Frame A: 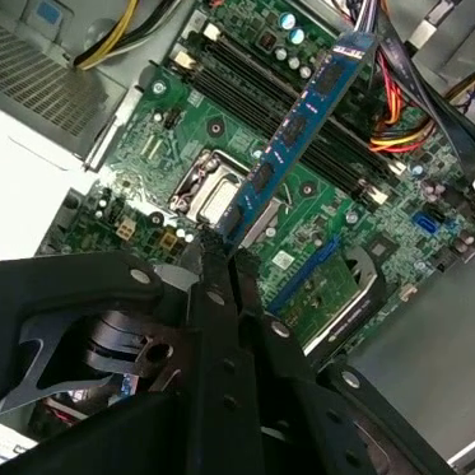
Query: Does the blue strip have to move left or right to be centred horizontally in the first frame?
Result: left
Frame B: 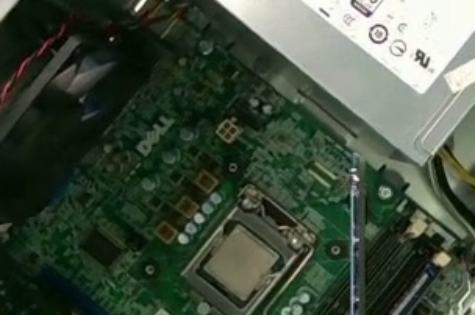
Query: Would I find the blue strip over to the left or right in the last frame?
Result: left
